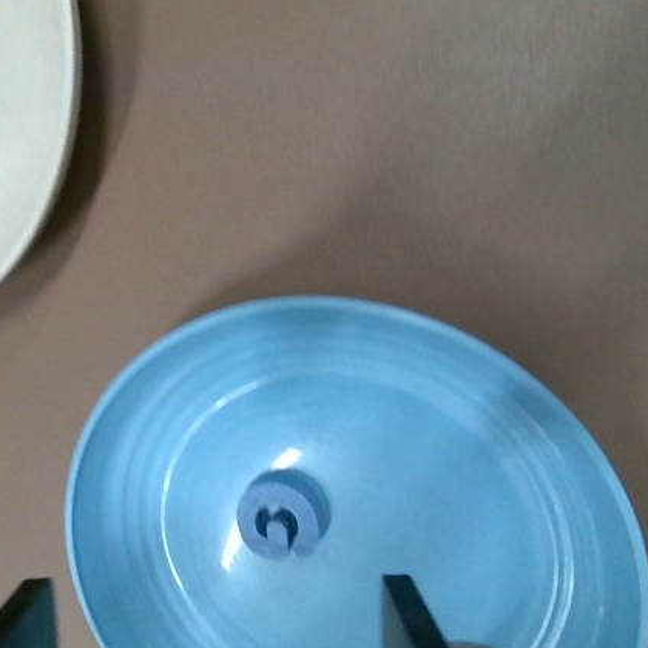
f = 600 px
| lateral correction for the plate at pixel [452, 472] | right |
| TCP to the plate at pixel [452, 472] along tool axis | 3.0 cm |
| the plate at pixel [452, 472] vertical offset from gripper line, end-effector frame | up by 2.4 cm |
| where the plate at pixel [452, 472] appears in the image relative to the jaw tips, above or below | above |
